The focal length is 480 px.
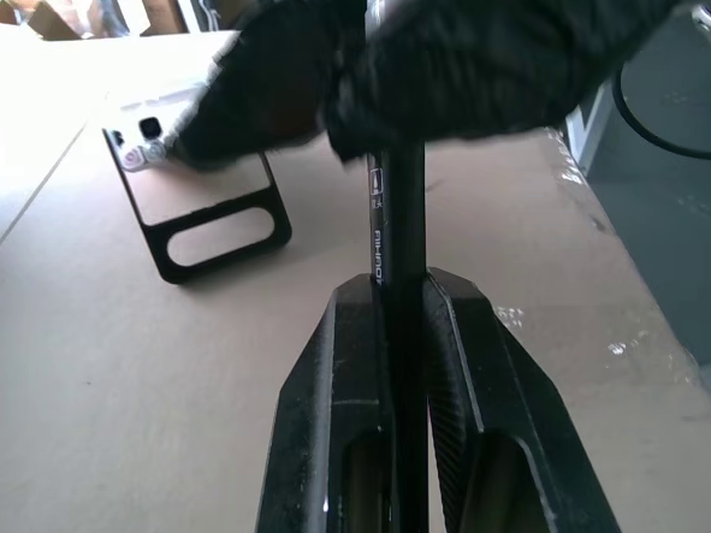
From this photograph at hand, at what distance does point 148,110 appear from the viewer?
0.23 metres

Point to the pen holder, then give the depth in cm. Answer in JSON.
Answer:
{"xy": [202, 197], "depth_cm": 24.6}

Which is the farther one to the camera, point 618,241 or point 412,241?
point 618,241

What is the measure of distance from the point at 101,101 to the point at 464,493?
0.45 meters

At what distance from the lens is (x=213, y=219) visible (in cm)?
24.3

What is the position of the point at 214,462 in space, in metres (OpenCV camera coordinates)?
(-0.058, 0.081, 0.195)

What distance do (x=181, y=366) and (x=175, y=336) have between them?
0.064 feet

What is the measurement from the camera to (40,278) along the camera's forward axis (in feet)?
0.89

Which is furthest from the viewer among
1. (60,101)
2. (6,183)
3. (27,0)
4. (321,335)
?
(27,0)

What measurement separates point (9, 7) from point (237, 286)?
126.9 centimetres

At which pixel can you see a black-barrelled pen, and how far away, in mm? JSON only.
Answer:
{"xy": [392, 264], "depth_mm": 90}

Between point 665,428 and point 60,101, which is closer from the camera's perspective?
point 665,428

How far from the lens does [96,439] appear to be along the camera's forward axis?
0.20 m

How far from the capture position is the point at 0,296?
10.36 inches

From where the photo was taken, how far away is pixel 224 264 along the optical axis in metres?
0.26

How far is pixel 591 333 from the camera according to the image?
226mm

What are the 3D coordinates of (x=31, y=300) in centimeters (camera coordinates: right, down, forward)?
(-18.0, 1.9, 26.1)

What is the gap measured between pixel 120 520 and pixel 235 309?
0.349 feet

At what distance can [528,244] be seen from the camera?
0.27m
